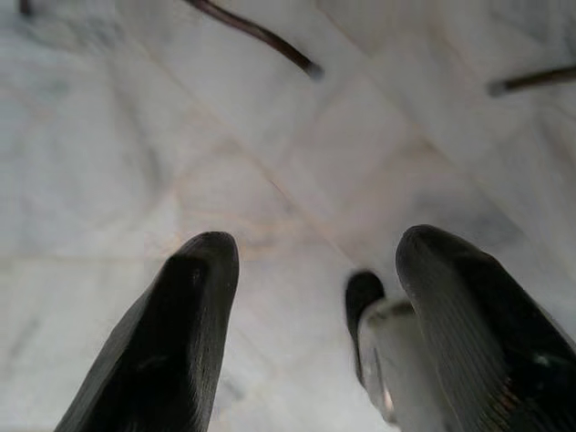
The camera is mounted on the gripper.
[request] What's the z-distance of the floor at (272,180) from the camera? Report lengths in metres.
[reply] Around 0.696 m
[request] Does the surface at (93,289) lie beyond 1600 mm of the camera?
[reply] No
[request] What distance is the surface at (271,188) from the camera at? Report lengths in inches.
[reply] Around 27.3 in
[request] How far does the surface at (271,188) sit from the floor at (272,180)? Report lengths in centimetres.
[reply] Around 1.4 cm
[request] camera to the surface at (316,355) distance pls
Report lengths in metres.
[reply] Around 0.647 m
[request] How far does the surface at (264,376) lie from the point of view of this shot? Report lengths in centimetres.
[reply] Around 65.4 cm
